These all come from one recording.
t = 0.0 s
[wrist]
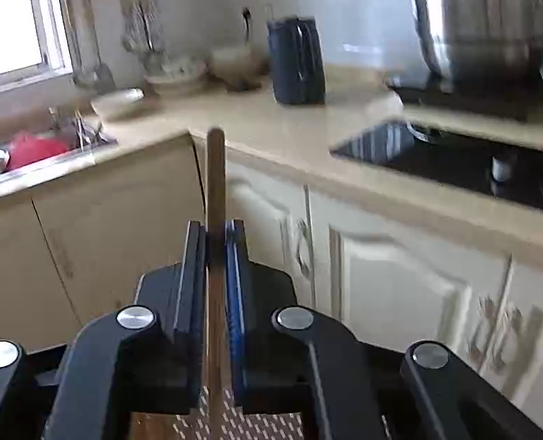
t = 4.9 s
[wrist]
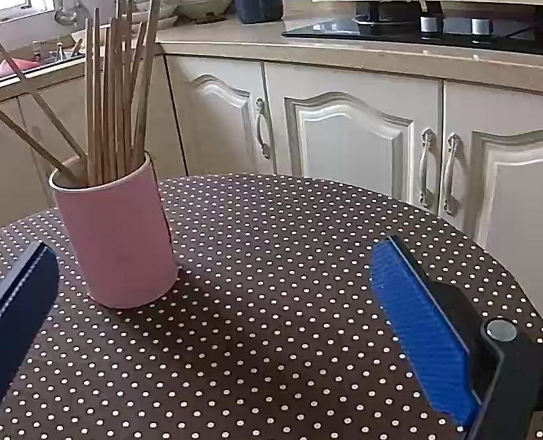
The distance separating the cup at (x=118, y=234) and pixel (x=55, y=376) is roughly 11.9 cm.
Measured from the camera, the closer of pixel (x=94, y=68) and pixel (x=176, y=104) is pixel (x=94, y=68).
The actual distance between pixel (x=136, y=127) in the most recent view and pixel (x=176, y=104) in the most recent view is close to 93.7 cm.
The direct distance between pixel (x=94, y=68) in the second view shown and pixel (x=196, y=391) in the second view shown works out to 26.6 cm.
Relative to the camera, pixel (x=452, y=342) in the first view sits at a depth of 69.4 cm.
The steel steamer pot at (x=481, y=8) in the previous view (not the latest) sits 60.5 cm from the camera.
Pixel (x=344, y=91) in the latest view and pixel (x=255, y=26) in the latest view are 52.1 cm apart.
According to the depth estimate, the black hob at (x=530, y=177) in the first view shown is 62.0 cm from the camera.
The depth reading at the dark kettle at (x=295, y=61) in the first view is 108.3 cm.
